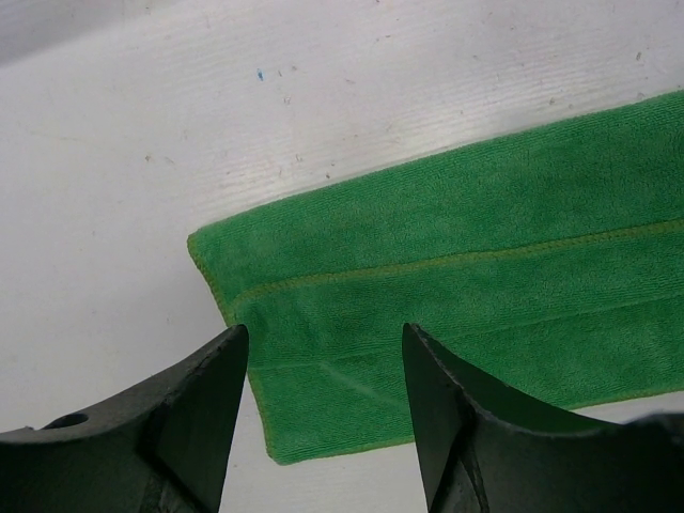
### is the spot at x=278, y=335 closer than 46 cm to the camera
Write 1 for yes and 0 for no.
1

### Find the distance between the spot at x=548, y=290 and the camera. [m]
0.214 m.

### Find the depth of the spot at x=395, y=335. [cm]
22.6 cm.

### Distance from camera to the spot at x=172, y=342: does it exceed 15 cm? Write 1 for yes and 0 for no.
1

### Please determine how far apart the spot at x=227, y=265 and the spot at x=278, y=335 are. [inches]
1.9 in.

